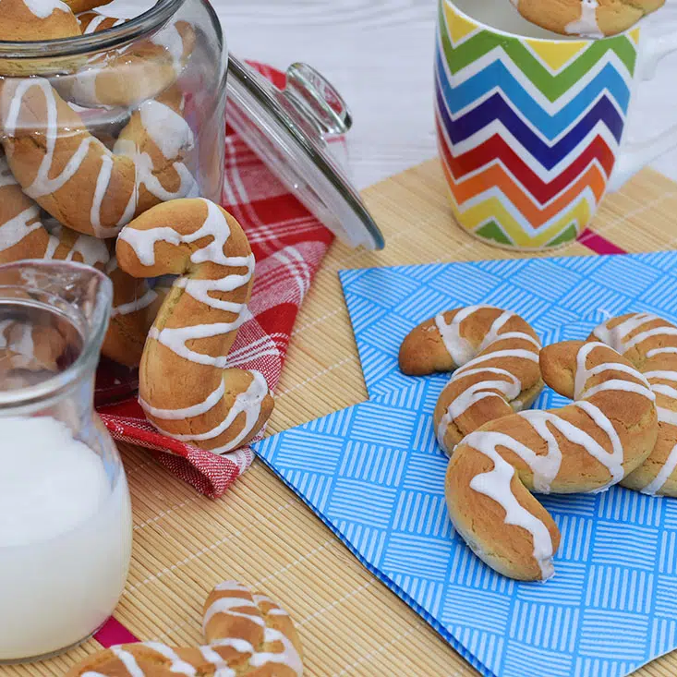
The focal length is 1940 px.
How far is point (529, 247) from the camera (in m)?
0.813
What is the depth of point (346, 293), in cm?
77.7
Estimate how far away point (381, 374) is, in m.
0.733
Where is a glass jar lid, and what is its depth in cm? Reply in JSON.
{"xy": [302, 143], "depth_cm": 70.9}
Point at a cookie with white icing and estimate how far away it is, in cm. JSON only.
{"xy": [50, 154], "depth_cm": 63.9}
